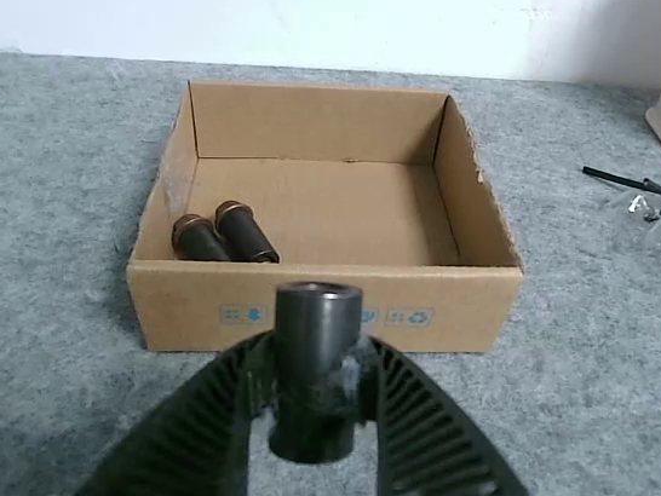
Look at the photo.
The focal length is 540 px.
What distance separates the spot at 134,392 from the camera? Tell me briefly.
0.22 metres.
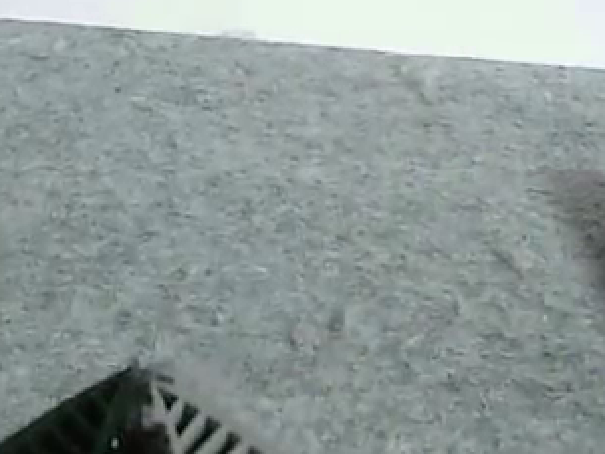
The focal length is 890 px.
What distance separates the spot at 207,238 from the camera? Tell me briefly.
0.32 metres.
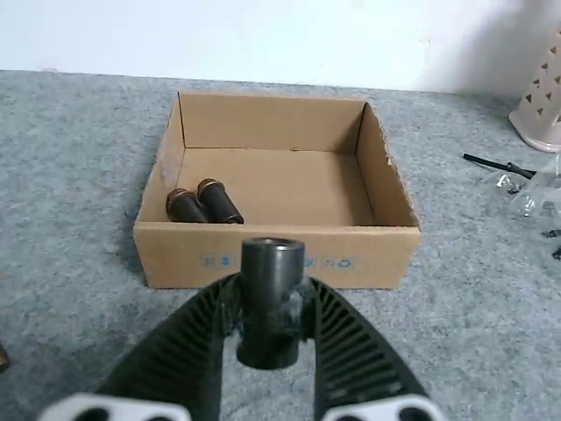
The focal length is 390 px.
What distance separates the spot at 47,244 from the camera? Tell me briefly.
0.25 metres.
